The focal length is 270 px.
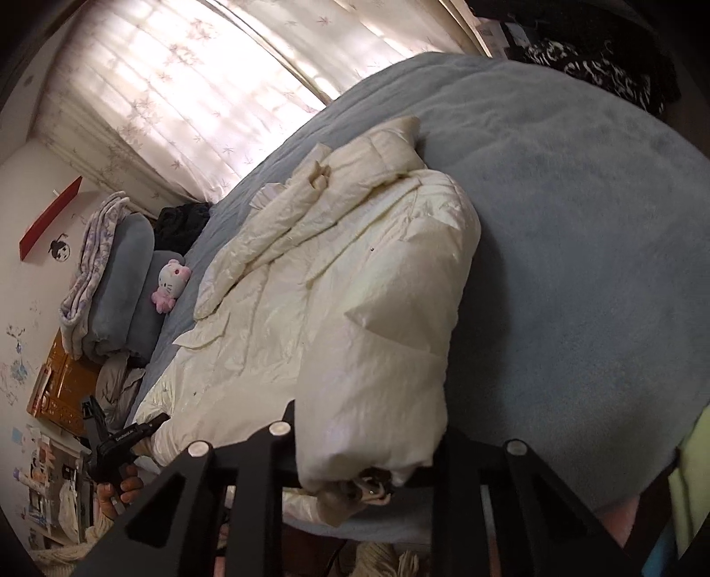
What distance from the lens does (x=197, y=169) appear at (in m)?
1.32

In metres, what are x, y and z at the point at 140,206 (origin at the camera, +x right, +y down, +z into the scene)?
(-1.529, -0.692, 1.373)

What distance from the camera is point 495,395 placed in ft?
0.49

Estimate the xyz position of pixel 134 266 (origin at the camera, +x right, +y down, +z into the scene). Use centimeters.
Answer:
(-95.7, -16.0, 87.3)

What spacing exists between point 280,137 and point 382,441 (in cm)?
159.5

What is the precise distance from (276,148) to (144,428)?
1.50 m

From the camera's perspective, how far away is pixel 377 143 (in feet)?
1.18

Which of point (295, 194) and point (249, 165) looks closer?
point (295, 194)

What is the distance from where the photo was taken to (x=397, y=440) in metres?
0.07

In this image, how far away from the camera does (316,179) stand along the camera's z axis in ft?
1.29

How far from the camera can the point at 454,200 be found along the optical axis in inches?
7.88

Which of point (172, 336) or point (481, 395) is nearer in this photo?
point (481, 395)

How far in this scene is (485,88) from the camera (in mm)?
356

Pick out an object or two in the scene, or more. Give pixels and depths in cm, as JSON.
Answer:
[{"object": "bedcover", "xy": [577, 221], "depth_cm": 15.9}, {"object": "jacket", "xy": [337, 275], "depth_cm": 28.5}]

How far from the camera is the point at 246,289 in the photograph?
432 millimetres

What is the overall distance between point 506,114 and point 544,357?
0.36 meters

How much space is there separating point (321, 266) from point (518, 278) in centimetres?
21.4

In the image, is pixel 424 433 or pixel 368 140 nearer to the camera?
pixel 424 433
